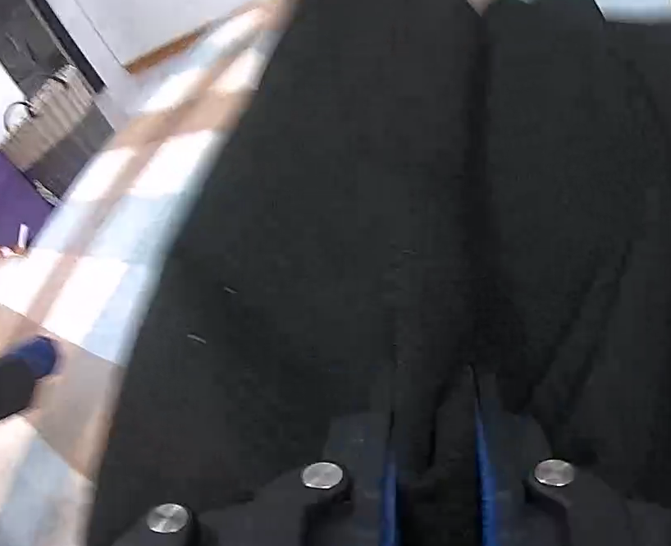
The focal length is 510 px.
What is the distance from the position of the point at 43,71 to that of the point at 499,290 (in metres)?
4.15

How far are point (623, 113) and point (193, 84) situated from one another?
49.7cm

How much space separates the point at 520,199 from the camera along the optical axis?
0.17 meters

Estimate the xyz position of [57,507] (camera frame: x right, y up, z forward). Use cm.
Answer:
(-14.9, -11.8, 21.0)

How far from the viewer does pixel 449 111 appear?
0.646 feet

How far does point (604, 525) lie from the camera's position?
0.06 metres

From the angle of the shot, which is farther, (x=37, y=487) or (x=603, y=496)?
(x=37, y=487)

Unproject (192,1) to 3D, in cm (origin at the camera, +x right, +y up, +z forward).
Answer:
(-104.0, 178.2, 294.0)

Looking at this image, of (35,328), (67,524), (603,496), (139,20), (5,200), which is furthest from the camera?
(139,20)

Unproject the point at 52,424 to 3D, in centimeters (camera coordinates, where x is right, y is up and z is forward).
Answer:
(-17.5, -9.0, 26.0)

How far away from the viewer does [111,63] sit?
3.48 meters

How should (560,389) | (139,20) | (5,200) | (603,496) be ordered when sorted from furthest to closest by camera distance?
(139,20) > (5,200) > (560,389) > (603,496)

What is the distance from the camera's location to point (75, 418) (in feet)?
0.84

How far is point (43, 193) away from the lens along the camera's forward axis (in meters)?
1.80

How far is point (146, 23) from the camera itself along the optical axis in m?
3.20

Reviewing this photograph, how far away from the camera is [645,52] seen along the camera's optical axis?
201mm

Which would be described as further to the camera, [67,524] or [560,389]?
[67,524]

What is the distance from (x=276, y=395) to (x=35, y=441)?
20.1 cm

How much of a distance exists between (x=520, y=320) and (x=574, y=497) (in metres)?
0.09

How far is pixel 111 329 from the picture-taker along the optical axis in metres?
0.31

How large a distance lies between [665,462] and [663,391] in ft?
0.07

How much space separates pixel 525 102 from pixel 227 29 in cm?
57.6
